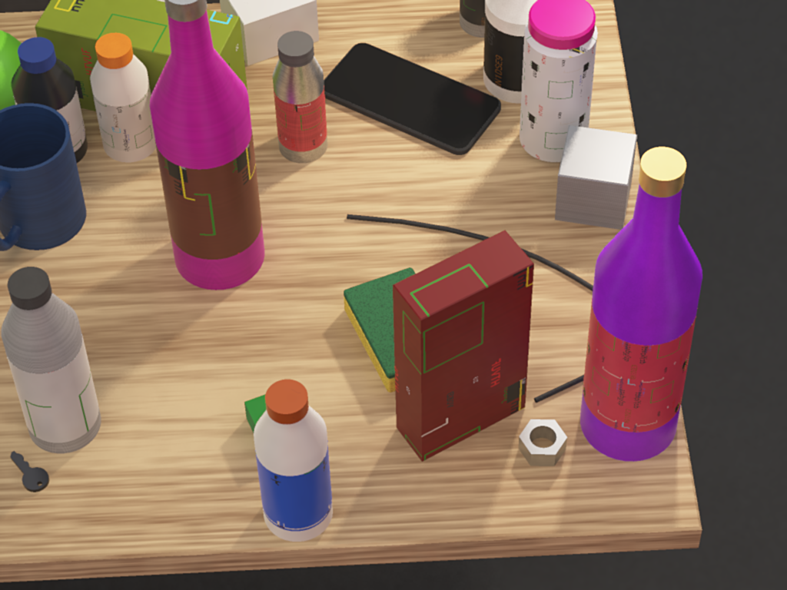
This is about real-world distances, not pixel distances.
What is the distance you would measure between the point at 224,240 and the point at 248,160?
79 mm

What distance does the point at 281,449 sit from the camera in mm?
1397

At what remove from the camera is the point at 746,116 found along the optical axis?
2964 millimetres

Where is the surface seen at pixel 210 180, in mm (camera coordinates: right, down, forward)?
(-142, -89, 1530)

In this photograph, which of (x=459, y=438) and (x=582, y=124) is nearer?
(x=459, y=438)

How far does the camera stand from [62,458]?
153.6 centimetres

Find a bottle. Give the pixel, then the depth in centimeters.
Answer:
(642, 321), 138.7 centimeters

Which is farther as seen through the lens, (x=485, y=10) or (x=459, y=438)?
(x=485, y=10)

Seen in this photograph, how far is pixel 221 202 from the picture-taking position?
5.094 ft

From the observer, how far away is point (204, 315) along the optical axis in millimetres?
1621

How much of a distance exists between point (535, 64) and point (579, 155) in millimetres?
85

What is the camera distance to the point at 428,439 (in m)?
1.508

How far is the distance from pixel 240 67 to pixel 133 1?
0.358 feet

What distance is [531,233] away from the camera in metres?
1.670

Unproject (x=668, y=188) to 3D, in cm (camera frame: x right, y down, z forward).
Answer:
(18.2, -7.1, 131.0)

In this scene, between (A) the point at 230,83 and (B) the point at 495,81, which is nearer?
(A) the point at 230,83

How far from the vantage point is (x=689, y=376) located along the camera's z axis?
105.02 inches

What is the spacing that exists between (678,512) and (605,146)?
0.331 meters

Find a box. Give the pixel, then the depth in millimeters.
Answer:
(462, 344), 1439 millimeters
